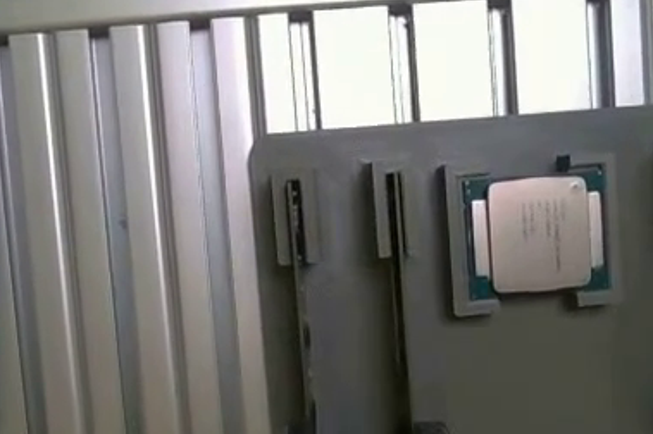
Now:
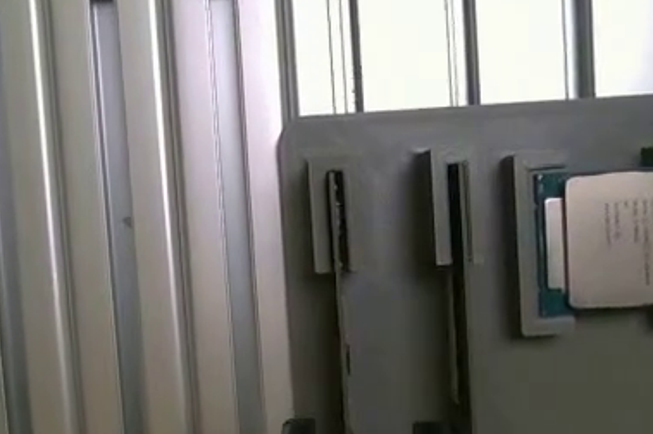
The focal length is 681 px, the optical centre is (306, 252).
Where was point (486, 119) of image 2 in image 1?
[421, 134]
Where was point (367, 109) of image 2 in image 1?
[324, 127]
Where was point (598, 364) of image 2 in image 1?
[523, 340]
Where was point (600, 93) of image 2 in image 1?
[520, 111]
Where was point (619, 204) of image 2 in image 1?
[533, 204]
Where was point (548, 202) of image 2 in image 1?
[475, 203]
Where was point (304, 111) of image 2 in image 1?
[271, 129]
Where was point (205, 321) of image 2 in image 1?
[190, 308]
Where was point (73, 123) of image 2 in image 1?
[76, 141]
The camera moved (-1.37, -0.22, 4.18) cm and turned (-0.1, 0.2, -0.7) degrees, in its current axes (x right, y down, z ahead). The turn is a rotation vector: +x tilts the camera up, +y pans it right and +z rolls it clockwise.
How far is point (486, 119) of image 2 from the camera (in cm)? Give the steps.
Same point in image 1: (421, 134)
Lens distortion: small
Corrected for the turn = (421, 134) rotated by (0.1, -0.2, 0.7) degrees = (420, 134)
Shift in x = 420 − 486 = -66 px
Pixels from centre = 420 − 306 = 114 px
Depth = (focal length × move right − pixels from centre × move ahead) ÷ shift = (681 × (-1.37) − 114 × 4.18) ÷ (-66) = (-932.97 − 476.52) ÷ (-66) = -1409.49 ÷ (-66) = 21.4 cm
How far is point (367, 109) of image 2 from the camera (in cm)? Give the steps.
Same point in image 1: (324, 127)
Lens distortion: small
Corrected for the turn = (324, 127) rotated by (0.1, -0.2, 0.7) degrees = (323, 126)
Shift in x = 323 − 367 = -44 px
Pixels from centre = 323 − 306 = 17 px
Depth = (focal length × move right − pixels from centre × move ahead) ÷ shift = (681 × (-1.37) − 17 × 4.18) ÷ (-44) = (-932.97 − 71.06) ÷ (-44) = -1004.03 ÷ (-44) = 22.8 cm
